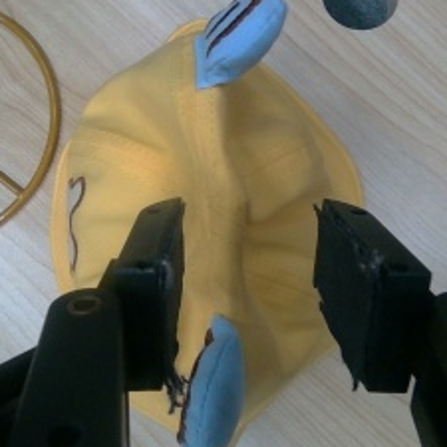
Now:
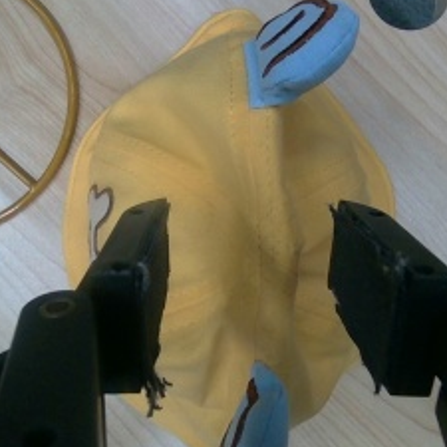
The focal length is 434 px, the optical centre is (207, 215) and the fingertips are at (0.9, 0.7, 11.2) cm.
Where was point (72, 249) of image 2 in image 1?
[58, 249]
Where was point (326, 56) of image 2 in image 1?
[256, 35]
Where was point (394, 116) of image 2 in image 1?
[356, 108]
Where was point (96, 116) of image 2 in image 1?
[77, 126]
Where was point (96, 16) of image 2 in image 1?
[73, 36]
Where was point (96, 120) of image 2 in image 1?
[75, 127]
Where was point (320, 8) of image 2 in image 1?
out of view
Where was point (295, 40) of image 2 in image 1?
[229, 24]
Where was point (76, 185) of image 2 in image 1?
[60, 189]
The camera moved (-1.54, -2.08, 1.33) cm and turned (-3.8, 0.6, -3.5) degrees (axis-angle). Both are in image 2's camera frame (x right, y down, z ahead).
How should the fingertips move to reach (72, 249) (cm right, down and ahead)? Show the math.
Match in image 1: (58, 249)
Lens distortion: small
With the camera's turn undone = (58, 249) rotated by (3.8, -0.6, 3.5) degrees = (52, 211)
Parallax in y = 211 - 249 = -38 px
Pixels from centre = 211 - 215 = -4 px
Depth = (focal length × move down - pixels from centre × move ahead) / parallax = (434 × (-2.08) - (-4) × 1.33) / (-38) = (-902.72 - (-5.32)) / (-38) = -897.4 / (-38) = 23.6 cm
Right of the camera = (x - centre x) × depth / focal length = (72 - 207) × 23.6 / 434 = -7.3 cm
Down from the camera = (y - centre y) × depth / focal length = (249 - 215) × 23.6 / 434 = 1.8 cm
Offset = (right, down, depth) - fingertips = (-7.3, 1.8, 23.6) - (0.9, 0.7, 11.2) = (-8.2, 1.1, 12.4) cm
Between the fingers? no
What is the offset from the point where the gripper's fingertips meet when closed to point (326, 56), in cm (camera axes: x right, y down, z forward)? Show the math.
Match in image 1: (256, 35)
Lens distortion: small
With the camera's turn undone = (256, 35) rotated by (3.8, -0.6, 3.5) degrees = (265, 4)
Parallax in x = 265 - 326 = -61 px
Pixels from centre = 265 - 207 = 58 px
Depth = (focal length × move right - pixels from centre × move ahead) / parallax = (434 × (-1.54) - 58 × 1.33) / (-61) = (-668.36 - 77.14) / (-61) = -745.5 / (-61) = 12.2 cm
Right of the camera = (x - centre x) × depth / focal length = (326 - 207) × 12.2 / 434 = 3.3 cm
Down from the camera = (y - centre y) × depth / focal length = (56 - 215) × 12.2 / 434 = -4.5 cm
Offset = (right, down, depth) - fingertips = (3.3, -4.5, 12.2) - (0.9, 0.7, 11.2) = (2.4, -5.2, 1.0) cm
Between the fingers? no
